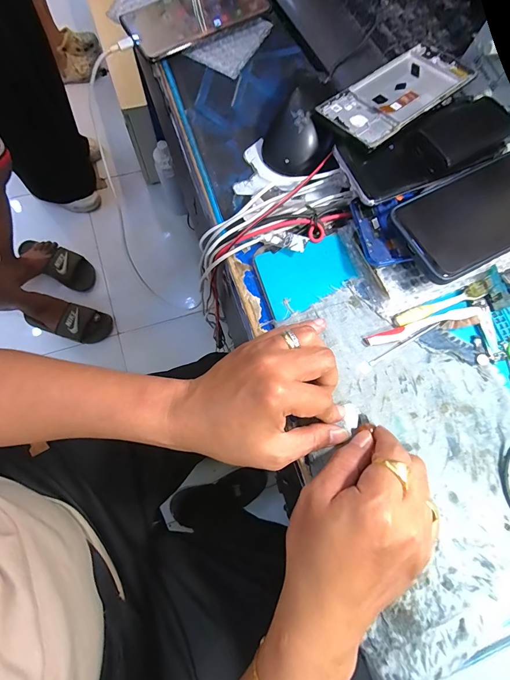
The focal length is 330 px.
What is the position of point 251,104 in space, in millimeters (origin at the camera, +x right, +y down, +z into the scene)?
(-4, -265, 370)

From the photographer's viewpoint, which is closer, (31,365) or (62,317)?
(31,365)

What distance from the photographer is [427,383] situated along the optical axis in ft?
0.966

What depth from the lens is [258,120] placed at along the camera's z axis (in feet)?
1.186

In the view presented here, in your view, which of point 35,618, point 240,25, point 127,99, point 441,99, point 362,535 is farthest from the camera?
point 127,99

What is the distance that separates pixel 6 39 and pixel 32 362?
3.408 ft

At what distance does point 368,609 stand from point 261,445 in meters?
0.118

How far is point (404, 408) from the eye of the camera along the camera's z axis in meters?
0.287

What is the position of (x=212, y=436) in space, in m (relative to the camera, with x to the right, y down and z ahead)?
(-0.031, 0.071, 0.243)

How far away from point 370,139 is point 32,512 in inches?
19.03

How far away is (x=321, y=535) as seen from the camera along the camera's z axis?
20.8 centimetres

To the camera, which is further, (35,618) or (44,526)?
(44,526)

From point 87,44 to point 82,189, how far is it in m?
0.676

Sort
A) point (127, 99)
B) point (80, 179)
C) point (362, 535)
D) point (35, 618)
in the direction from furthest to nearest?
point (80, 179) > point (127, 99) > point (35, 618) > point (362, 535)

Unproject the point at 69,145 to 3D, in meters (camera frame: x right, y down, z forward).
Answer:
(-0.680, -0.716, 1.208)

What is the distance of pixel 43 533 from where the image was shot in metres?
0.311

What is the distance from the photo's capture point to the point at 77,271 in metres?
1.106

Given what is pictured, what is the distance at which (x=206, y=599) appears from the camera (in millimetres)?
439

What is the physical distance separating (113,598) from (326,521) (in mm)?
299

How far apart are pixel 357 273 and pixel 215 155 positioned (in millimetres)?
197

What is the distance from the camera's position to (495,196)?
13.97 inches

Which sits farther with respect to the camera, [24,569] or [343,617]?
[24,569]

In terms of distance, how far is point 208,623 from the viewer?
412mm
